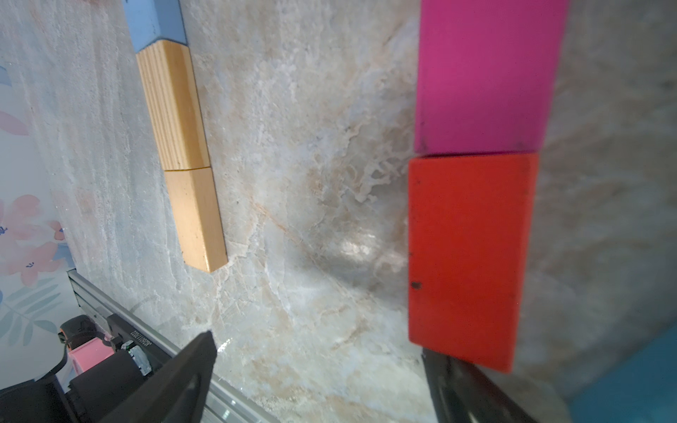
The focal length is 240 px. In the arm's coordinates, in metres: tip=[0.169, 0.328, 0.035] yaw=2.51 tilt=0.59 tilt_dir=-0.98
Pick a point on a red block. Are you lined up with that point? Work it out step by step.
Red block: at (465, 256)
Spot straight below the gripper: (350, 313)
Offset right in the picture: about 0.042 m
Offset up in the picture: about 0.044 m
Picture right, in the arm's axes = (cos(yaw), sin(yaw)) = (cos(2.51), sin(2.51)) = (-0.807, 0.590)
Picture up, in the arm's axes = (-sin(yaw), cos(yaw)) = (-0.590, -0.807)
Move = offset right * picture right + offset up * picture up = 0.042 * (-0.807, 0.590) + 0.044 * (-0.590, -0.807) = (-0.060, -0.011) m
Goal = tip + move = (0.169, 0.328) + (-0.060, -0.011) = (0.109, 0.317) m
Length of the move = sqrt((-0.060)^2 + (-0.011)^2) = 0.061 m
Lined up (within 0.02 m)? 0.061 >= 0.02, so no
